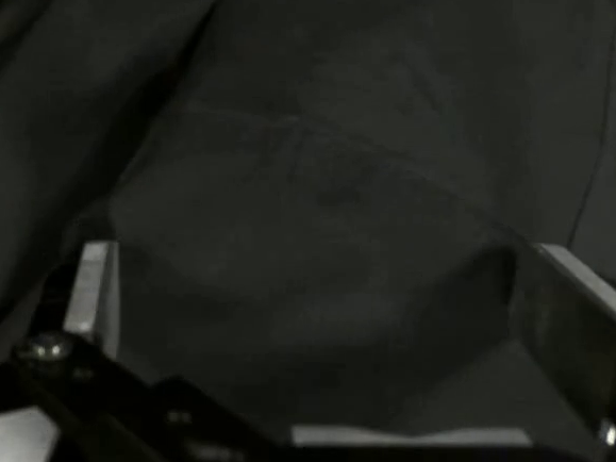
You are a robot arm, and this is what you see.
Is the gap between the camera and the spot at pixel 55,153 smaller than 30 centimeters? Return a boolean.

True

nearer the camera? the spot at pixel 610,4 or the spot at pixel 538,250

The spot at pixel 538,250.

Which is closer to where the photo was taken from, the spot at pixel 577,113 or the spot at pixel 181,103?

The spot at pixel 181,103.

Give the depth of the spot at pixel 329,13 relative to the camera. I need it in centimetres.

15.8 centimeters.

